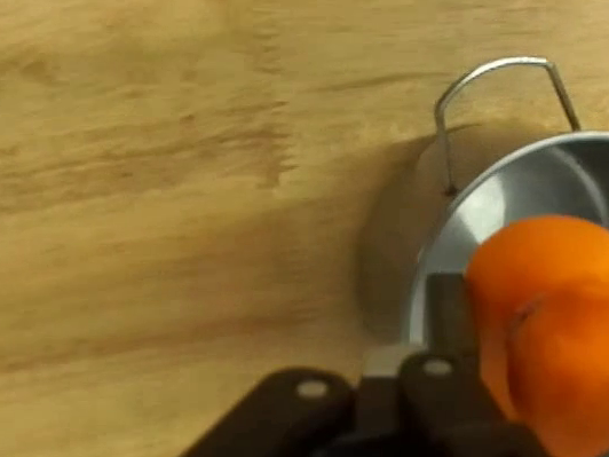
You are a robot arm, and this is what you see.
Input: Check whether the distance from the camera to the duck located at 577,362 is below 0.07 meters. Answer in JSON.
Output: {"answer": false}
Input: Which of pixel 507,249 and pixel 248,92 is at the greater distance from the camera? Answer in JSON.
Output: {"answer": "pixel 248,92"}
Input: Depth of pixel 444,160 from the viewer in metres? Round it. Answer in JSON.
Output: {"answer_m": 0.24}
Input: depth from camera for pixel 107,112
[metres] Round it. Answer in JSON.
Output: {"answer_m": 0.25}
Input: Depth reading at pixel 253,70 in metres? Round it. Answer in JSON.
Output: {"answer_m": 0.25}
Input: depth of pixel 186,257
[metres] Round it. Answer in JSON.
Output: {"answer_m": 0.26}
